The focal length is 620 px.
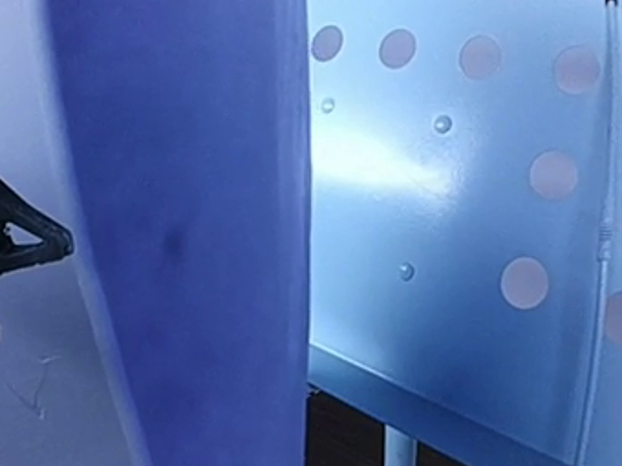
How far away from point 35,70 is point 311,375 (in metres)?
0.62

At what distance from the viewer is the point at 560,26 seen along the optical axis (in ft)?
0.75

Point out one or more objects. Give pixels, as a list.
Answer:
- page (187, 209)

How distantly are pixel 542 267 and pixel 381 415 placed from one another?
87 millimetres

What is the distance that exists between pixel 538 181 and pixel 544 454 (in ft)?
0.34

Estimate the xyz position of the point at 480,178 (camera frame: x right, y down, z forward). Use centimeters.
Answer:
(6.9, -2.3, 24.6)

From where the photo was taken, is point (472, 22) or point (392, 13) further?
point (392, 13)

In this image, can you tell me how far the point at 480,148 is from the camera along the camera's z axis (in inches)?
9.73

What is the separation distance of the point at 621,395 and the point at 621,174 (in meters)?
0.08

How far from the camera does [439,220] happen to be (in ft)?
0.84

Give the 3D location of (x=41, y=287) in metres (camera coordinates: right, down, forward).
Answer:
(-0.362, 0.071, 0.779)

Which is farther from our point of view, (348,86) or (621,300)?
(348,86)

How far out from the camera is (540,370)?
222 mm

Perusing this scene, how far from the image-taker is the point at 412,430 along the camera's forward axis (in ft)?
0.77

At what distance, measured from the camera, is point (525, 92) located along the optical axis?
23.6 cm

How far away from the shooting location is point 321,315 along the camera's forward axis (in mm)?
292

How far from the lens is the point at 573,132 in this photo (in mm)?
223

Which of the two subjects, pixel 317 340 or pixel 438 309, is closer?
pixel 438 309
